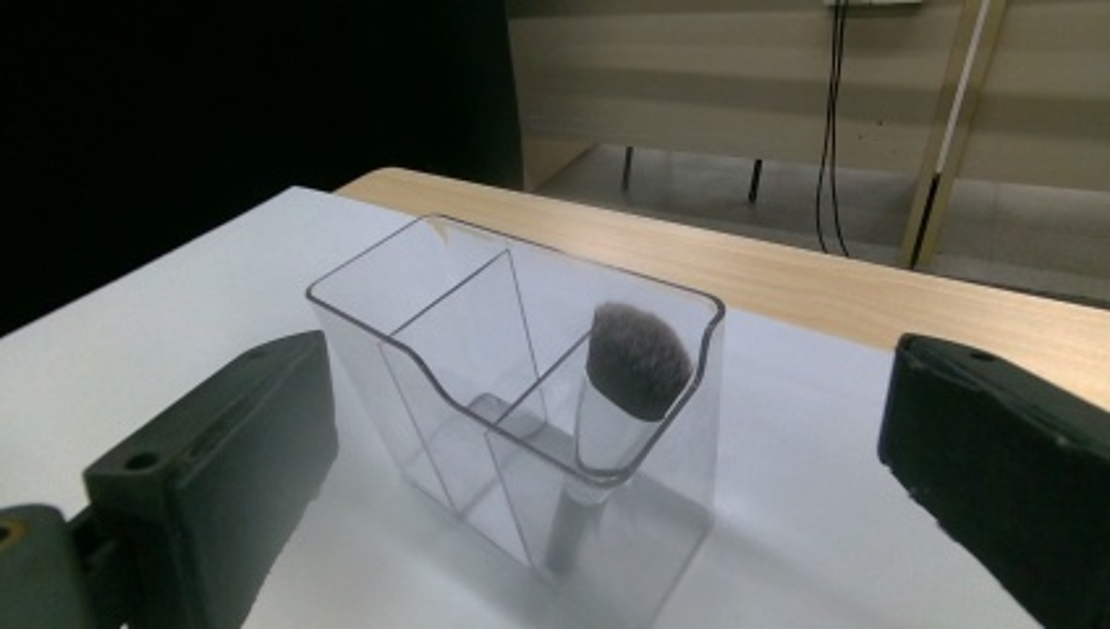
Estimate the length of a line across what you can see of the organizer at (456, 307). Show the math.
Real span ≈ 13.5 cm
Edges: (345, 368), (714, 477)
Span in the image = √((714 - 345)² + (477 - 368)²) = 385 px
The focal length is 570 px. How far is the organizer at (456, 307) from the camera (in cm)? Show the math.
Distance from the camera = focal length × real span / span in the image = 570 × 13.5 / 385 = 20.0 cm
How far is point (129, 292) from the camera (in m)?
0.424
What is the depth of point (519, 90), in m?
1.636
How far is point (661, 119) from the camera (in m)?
1.458
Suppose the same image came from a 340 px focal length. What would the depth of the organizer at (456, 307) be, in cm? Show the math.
Distance from the camera = focal length × real span / span in the image = 340 × 13.5 / 385 = 11.9 cm
